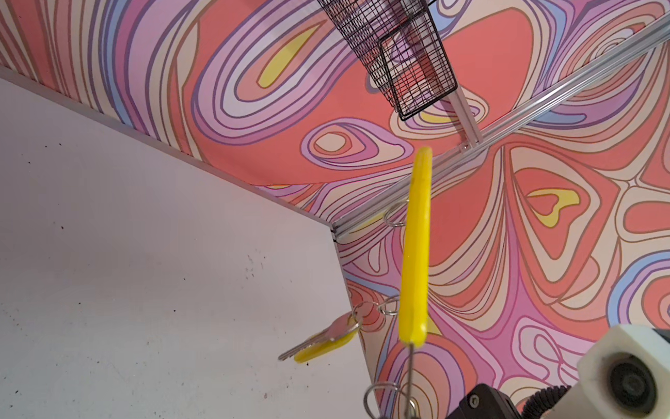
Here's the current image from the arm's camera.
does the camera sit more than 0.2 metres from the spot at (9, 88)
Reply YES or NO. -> YES
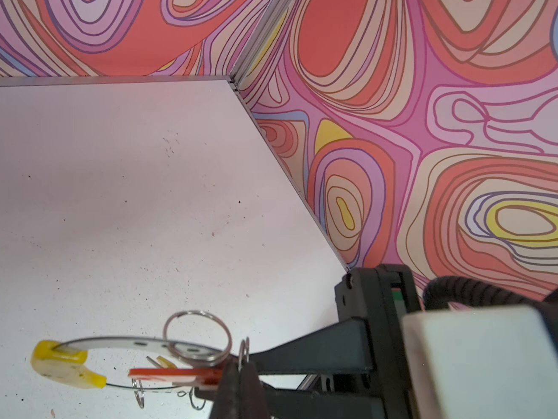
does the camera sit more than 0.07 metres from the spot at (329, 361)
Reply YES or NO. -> YES
